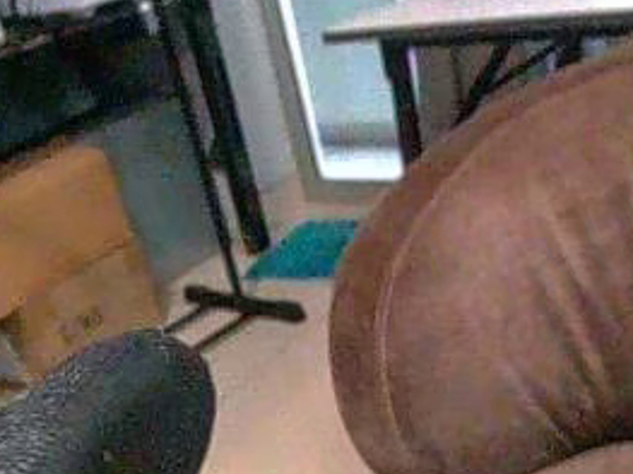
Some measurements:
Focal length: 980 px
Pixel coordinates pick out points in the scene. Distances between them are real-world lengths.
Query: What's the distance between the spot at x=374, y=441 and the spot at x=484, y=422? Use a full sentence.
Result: The direct distance between the spot at x=374, y=441 and the spot at x=484, y=422 works out to 0.101 m.
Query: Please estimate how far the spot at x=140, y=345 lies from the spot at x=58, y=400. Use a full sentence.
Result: The estimated distance from the spot at x=58, y=400 to the spot at x=140, y=345 is 0.013 m.
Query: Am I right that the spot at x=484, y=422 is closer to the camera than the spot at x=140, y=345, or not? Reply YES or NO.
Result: NO
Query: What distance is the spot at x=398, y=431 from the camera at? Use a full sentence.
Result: The scene depth at the spot at x=398, y=431 is 0.851 m.
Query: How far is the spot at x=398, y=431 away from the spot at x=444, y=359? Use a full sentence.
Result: The distance of the spot at x=398, y=431 from the spot at x=444, y=359 is about 0.077 m.
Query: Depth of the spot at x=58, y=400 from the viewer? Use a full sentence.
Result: The z-distance from the camera to the spot at x=58, y=400 is 0.080 m.
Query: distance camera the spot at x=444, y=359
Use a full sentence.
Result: The distance between the camera and the spot at x=444, y=359 comes out to 0.839 m.
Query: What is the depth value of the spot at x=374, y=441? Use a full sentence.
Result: The camera is separated from the spot at x=374, y=441 by 0.869 m.
